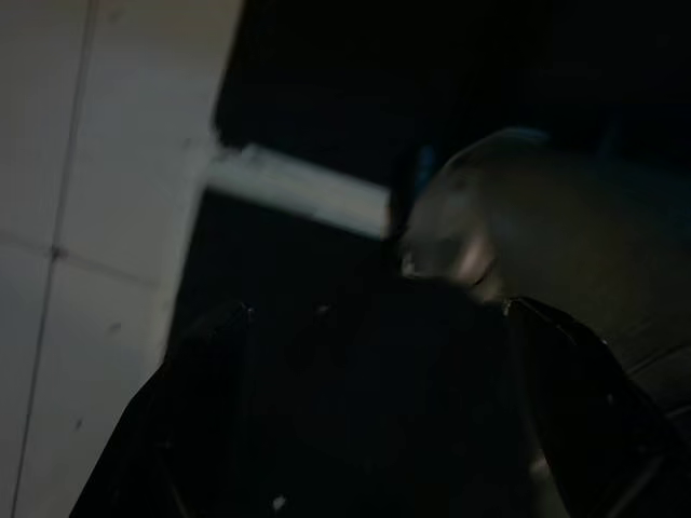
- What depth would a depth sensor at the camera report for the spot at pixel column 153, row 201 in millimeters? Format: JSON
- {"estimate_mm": 599}
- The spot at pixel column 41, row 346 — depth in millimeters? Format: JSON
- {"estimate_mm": 662}
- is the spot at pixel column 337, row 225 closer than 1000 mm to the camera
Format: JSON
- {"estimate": true}
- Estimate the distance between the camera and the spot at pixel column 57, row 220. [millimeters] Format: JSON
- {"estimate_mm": 622}
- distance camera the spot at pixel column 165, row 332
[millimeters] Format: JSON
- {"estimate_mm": 645}
